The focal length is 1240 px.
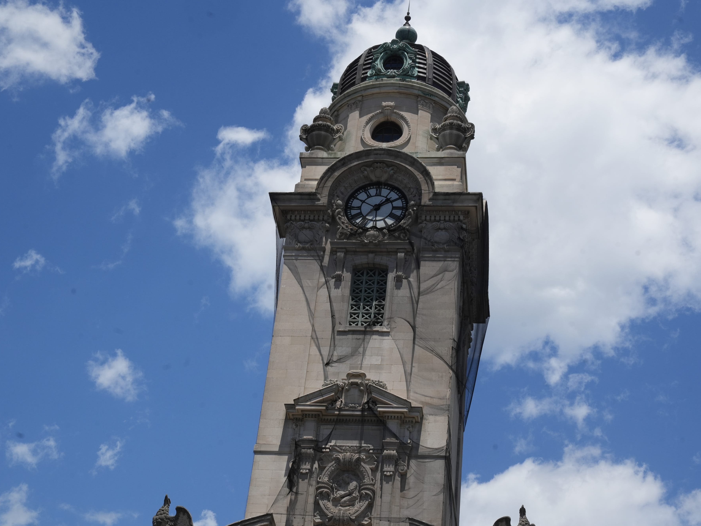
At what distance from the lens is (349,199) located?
53534mm

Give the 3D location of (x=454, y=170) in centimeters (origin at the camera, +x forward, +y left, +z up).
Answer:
(5403, -453, 400)

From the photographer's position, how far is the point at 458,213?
5215 cm

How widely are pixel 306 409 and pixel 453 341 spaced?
6551 millimetres

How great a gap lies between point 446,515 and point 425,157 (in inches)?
632

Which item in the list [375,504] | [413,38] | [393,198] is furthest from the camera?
[413,38]

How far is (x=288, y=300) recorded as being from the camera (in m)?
51.4

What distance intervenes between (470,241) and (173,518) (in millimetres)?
17765

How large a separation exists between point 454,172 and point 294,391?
1234 centimetres

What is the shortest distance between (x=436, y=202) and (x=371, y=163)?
3.49 metres

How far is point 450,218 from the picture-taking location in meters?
52.2

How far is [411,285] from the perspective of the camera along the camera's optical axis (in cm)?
5101

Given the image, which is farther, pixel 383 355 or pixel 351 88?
pixel 351 88

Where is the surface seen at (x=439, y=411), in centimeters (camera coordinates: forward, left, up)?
(4754, -341, -568)

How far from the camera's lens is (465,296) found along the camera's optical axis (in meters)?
54.7

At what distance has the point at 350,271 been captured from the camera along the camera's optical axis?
51658 millimetres

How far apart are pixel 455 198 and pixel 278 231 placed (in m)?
7.83

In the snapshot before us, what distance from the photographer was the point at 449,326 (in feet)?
163

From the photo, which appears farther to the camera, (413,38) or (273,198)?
(413,38)

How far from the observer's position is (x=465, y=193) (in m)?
51.9

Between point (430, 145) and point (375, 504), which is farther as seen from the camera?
point (430, 145)

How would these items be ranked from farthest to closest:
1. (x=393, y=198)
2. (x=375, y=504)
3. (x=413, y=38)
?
(x=413, y=38) > (x=393, y=198) > (x=375, y=504)

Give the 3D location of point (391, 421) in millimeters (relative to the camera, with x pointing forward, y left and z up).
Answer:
(47051, -1553, -5998)
